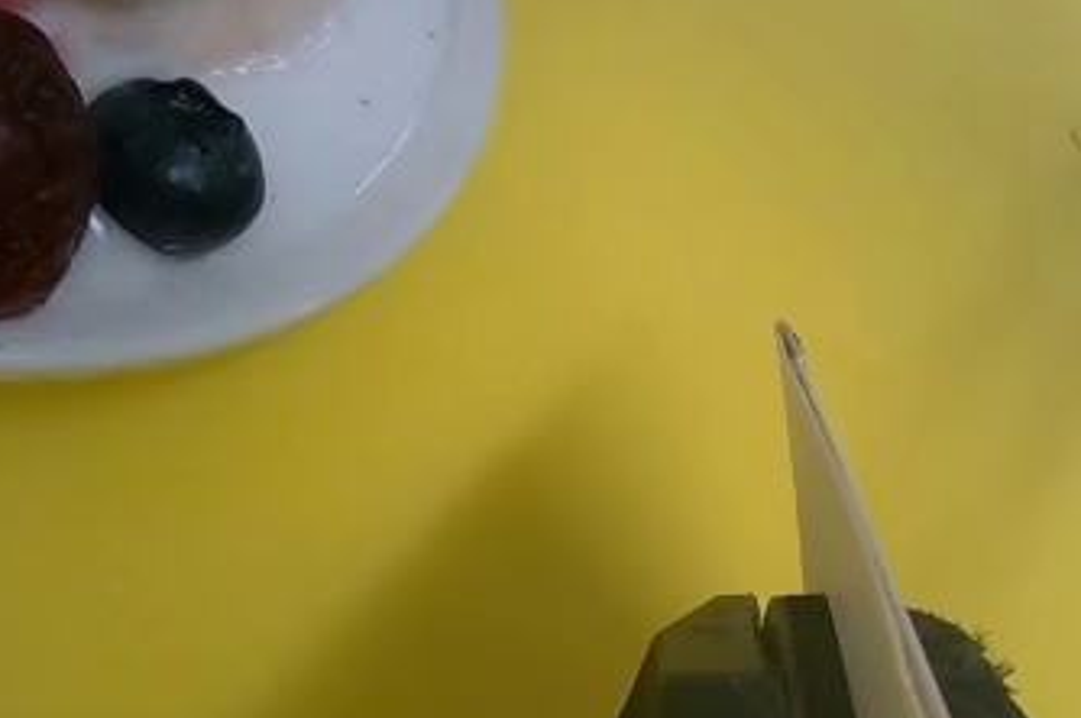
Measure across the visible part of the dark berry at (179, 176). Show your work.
Actual span: about 1.3 cm
Edge pixels: (170, 81), (188, 255)
Span in the image = sqrt((188 - 170)^2 + (255 - 81)^2) = 175 px
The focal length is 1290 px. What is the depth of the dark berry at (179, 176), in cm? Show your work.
Depth = focal length * actual span / span in the image = 1290 * 1.3 / 175 = 9.6 cm
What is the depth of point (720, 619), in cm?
9.1
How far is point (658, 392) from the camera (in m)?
0.140
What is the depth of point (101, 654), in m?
0.093
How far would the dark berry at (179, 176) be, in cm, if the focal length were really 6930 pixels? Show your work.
Depth = focal length * actual span / span in the image = 6930 * 1.3 / 175 = 51.5 cm
